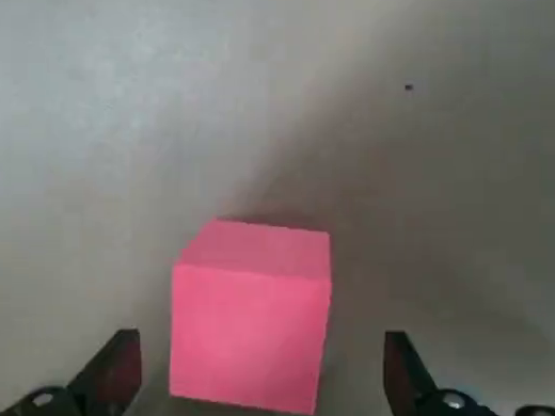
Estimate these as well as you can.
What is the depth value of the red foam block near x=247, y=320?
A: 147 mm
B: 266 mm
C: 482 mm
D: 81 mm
A

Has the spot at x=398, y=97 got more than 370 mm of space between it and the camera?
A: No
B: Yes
A

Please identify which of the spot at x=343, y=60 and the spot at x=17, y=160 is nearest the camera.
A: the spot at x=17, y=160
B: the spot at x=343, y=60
B

